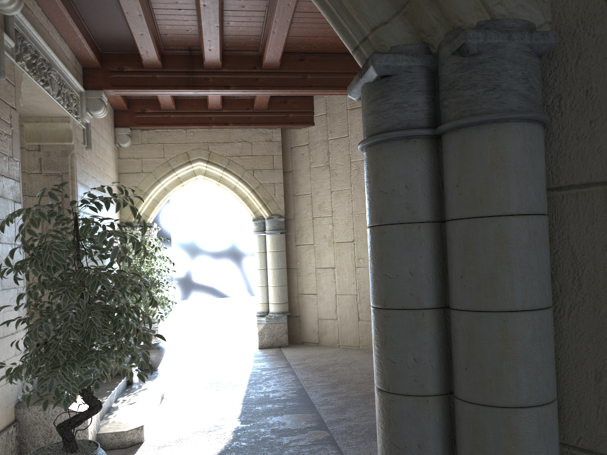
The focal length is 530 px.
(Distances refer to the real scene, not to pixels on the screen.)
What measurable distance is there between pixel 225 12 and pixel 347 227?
3091mm

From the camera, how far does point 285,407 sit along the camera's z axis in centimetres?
421

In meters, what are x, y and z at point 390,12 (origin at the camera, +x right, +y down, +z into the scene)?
(0.23, -0.65, 1.42)

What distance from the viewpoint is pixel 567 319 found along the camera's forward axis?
4.53ft

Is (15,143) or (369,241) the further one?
(15,143)

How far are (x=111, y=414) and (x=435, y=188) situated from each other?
130 inches

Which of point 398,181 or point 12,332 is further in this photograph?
point 12,332

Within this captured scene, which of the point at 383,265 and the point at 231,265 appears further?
the point at 231,265

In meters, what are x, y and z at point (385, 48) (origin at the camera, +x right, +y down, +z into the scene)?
(0.22, -0.55, 1.42)

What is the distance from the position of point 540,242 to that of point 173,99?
19.1 ft

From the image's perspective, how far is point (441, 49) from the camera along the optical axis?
1367 mm

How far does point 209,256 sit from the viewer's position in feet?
28.7

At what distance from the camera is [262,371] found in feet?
18.3

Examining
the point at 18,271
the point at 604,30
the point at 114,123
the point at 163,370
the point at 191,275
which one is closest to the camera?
the point at 604,30

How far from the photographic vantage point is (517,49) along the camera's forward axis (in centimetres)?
127

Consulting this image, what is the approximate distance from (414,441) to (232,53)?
4808mm

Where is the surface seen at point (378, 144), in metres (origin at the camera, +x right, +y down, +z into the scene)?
(0.21, -0.30, 1.45)

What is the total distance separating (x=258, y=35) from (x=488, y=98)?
13.8 feet

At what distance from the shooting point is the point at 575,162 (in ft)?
4.43

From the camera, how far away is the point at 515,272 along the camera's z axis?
4.15 ft

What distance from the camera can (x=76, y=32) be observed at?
437cm

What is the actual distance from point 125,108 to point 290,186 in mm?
2342

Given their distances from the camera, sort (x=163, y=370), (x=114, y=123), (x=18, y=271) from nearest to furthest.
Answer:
(x=18, y=271), (x=163, y=370), (x=114, y=123)
